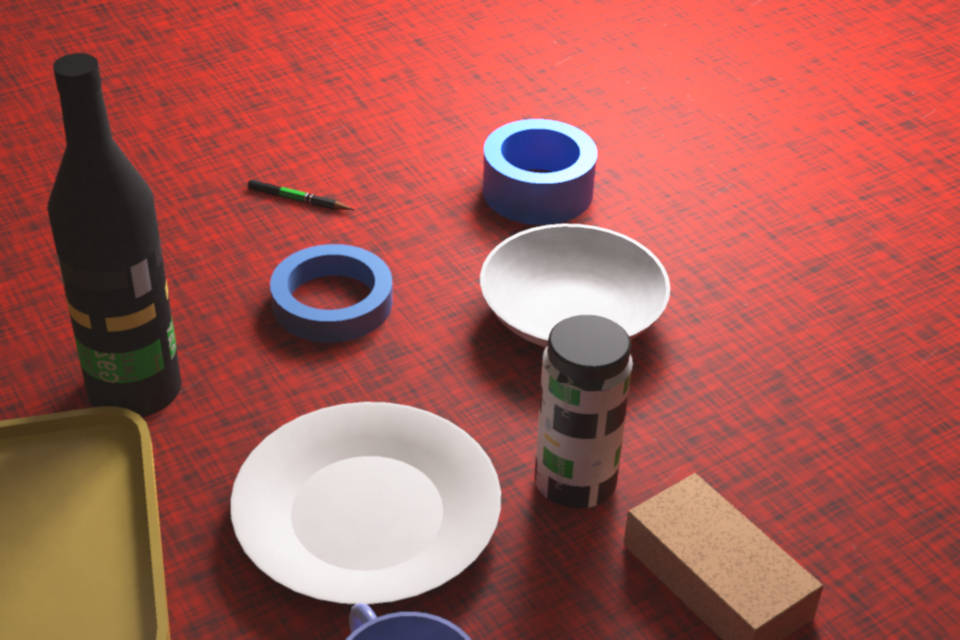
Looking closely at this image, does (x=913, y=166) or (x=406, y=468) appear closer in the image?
(x=406, y=468)

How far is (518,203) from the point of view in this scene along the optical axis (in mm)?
1337

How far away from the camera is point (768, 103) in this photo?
152.0cm

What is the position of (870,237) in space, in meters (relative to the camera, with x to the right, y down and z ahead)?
(0.367, -0.078, 1.346)

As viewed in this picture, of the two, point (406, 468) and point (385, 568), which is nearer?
point (385, 568)

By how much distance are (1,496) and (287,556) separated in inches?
8.98

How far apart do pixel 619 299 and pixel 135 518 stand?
1.505ft

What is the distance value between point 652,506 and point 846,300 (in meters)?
0.350

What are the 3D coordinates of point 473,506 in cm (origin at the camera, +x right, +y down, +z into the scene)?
(-0.5, 13.8, 106.1)

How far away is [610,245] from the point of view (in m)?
1.280

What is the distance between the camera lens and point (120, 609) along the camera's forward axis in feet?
3.262

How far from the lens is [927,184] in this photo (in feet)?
4.640

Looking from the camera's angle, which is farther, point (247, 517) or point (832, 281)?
point (832, 281)

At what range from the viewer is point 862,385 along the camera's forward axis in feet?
3.907

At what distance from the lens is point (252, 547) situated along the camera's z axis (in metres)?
1.018

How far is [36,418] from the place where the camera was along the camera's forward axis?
111.5 centimetres

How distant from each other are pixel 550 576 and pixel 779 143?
24.47 inches

